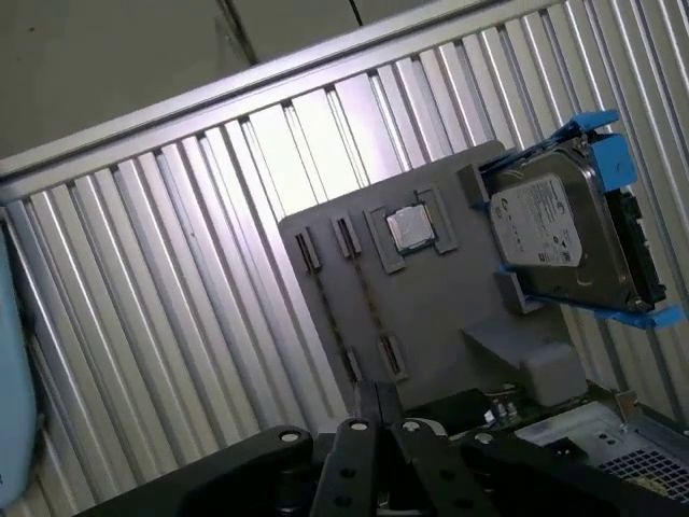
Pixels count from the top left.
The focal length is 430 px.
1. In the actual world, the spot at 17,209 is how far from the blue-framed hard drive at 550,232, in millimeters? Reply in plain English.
Straight line: 422 millimetres.
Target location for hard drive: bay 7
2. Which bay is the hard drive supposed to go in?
The hard drive should go in bay 7.
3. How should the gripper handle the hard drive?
Gently, by its blue frame.
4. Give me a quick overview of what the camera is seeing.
A grey holder with computer parts on it, including a hard drive in a blue frame and a square metal-topped chip, sits on a shiny ridged surface. Black gripper parts reach in from the bottom, and some computer hardware with a perforated metal panel is at the lower right.
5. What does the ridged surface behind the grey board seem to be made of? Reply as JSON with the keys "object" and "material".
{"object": "ridged surface", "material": "metal"}
